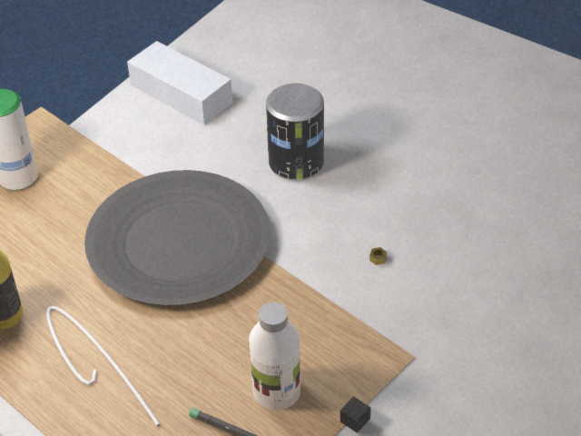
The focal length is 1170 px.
- the cube located at column 355, row 414 vs the block located at column 181, row 83 closest: The cube
